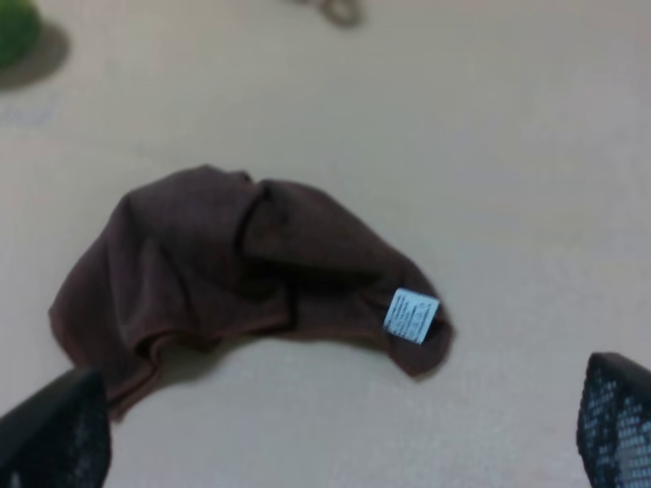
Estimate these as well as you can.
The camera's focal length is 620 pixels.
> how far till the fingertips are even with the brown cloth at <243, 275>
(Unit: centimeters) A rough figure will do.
22 cm.
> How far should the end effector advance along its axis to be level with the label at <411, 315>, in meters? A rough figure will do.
Approx. 0.21 m.
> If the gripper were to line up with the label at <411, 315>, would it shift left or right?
It's right for the label at <411, 315>.
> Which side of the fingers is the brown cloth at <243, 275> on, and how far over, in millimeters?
My estimate is 43 mm to the left.
